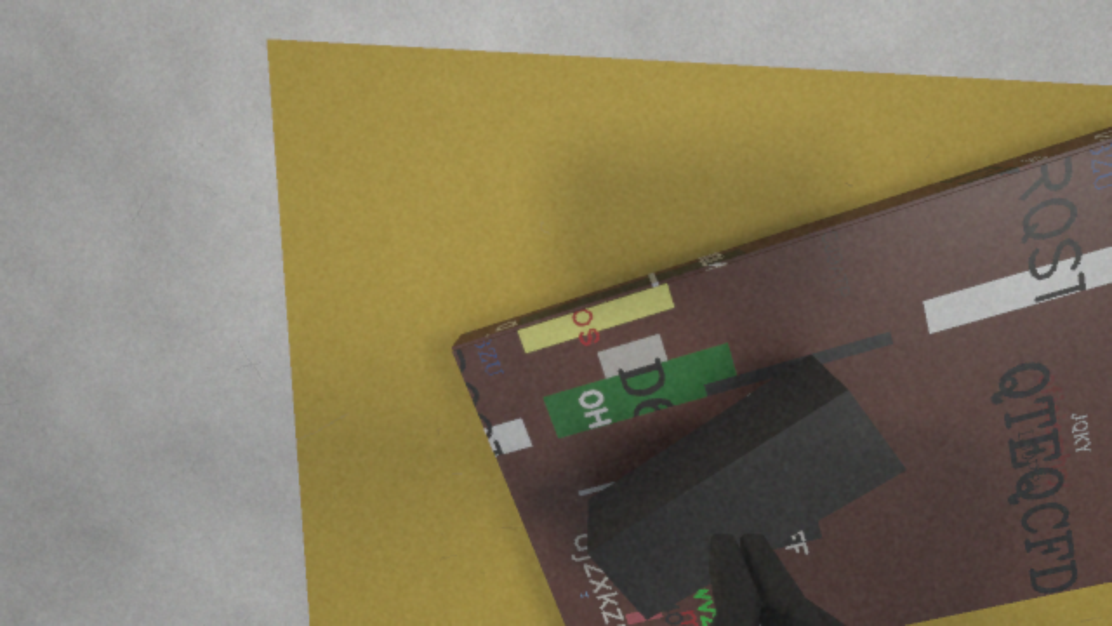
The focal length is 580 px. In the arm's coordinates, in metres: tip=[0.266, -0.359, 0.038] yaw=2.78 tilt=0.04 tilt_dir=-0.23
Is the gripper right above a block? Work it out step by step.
Block: at (737, 484)
Going straight down, the gripper lands at: (691, 424)
Gap right in the image: about 0.008 m
Gap up in the image: about -0.004 m
Image right, in the arm's axes = (cos(yaw), sin(yaw)) = (cos(2.78), sin(2.78)) = (-0.935, 0.354)
Image up, in the arm's axes = (-sin(yaw), cos(yaw)) = (-0.354, -0.935)
Move = gap right * image right + gap up * image up = 0.008 * (-0.935, 0.354) + (-0.004) * (-0.354, -0.935) = (-0.006, 0.007) m
Target = tip + move = (0.266, -0.359) + (-0.006, 0.007) = (0.260, -0.352) m
Length of the move = sqrt((-0.006)^2 + 0.007^2) = 0.009 m
Lined up (within 0.02 m)? 0.009 < 0.02, so yes
